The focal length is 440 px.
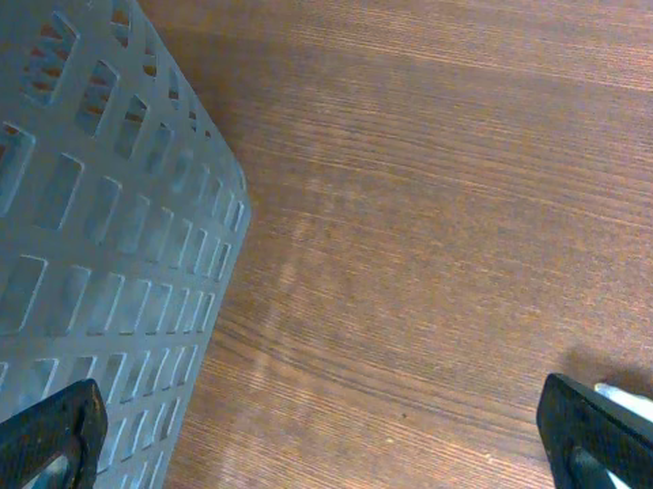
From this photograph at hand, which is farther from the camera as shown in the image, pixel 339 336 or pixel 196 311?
pixel 339 336

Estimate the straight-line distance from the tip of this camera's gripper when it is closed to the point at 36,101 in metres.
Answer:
0.12

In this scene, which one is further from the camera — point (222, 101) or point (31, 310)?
point (222, 101)

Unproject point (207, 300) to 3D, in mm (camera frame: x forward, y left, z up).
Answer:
(326, 88, -42)

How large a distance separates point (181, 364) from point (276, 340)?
2.90 inches

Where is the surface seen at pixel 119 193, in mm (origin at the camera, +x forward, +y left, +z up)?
(184, 87, 21)

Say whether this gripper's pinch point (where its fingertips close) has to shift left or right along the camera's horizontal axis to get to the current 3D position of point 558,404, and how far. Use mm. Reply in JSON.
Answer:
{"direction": "right", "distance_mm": 48}

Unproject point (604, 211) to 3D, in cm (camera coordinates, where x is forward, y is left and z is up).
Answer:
(31.4, -19.9, 2.4)

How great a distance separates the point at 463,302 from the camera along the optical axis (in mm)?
321

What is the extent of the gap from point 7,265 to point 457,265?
0.901ft

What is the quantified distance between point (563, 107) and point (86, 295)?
1.131ft

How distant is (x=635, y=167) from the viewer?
316mm

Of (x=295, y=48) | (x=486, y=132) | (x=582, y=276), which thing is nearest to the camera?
(x=582, y=276)

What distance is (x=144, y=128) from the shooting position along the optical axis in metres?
0.19

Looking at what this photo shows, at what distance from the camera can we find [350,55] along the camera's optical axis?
1.271 ft

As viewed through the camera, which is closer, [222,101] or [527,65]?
[527,65]

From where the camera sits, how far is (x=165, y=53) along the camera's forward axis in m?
0.20

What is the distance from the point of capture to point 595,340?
0.974 ft

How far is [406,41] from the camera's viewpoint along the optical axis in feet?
1.24

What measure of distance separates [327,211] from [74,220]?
21.9cm

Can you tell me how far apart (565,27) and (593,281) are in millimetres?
204

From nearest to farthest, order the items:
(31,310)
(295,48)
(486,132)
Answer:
(31,310)
(486,132)
(295,48)

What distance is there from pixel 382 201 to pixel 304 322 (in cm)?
11.3

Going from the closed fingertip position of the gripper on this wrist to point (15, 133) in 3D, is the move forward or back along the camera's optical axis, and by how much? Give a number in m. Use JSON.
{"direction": "forward", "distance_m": 0.031}

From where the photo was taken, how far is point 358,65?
15.08 inches

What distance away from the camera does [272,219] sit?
36.8 centimetres

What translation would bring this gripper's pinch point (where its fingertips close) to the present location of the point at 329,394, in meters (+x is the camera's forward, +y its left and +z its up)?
(0.231, -0.004, -0.077)
